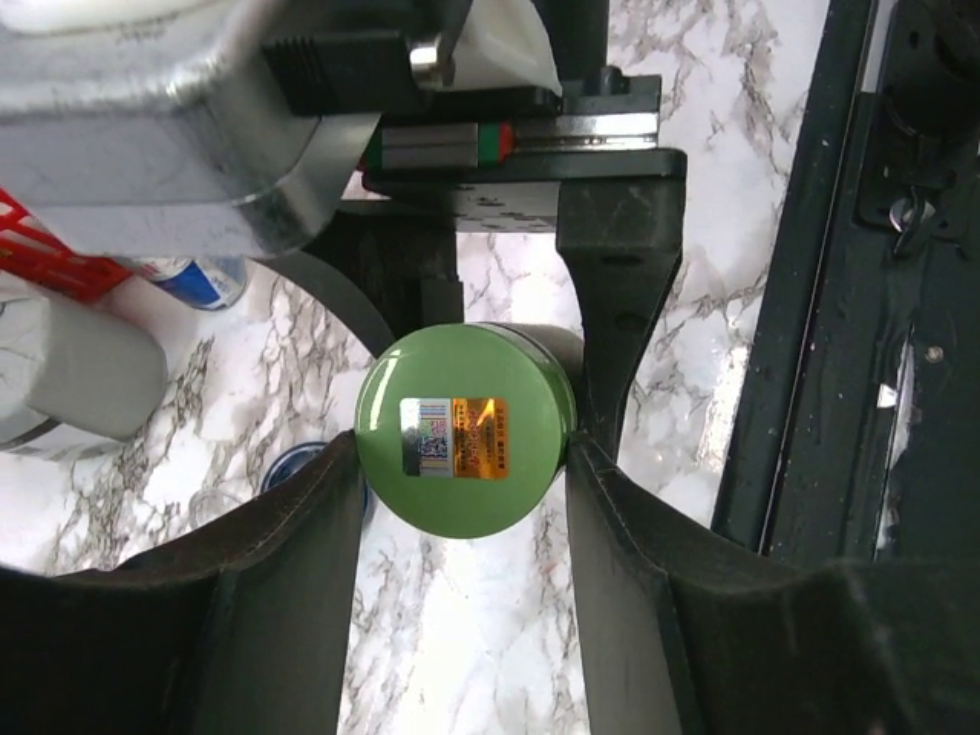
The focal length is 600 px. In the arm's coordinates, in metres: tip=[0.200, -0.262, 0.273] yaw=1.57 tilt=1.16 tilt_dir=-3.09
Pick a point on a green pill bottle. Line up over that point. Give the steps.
Green pill bottle: pixel (464, 421)
Going straight down, the gripper lands at: (468, 450)
Gap right in the image: about 0.002 m
Gap up in the image: about 0.003 m
Image right, in the arm's axes = (cos(yaw), sin(yaw)) = (cos(1.57), sin(1.57)) = (0.001, 1.000)
Image up, in the arm's axes = (-sin(yaw), cos(yaw)) = (-1.000, 0.001)
Move = gap right * image right + gap up * image up = 0.002 * (0.001, 1.000) + 0.003 * (-1.000, 0.001) = (-0.003, 0.002) m
Goal = tip + move = (0.200, -0.262) + (-0.003, 0.002) = (0.197, -0.260) m
Length of the move = sqrt((-0.003)^2 + 0.002^2) = 0.004 m
Lined up before moving (within 0.02 m)? 0.004 < 0.02, so yes
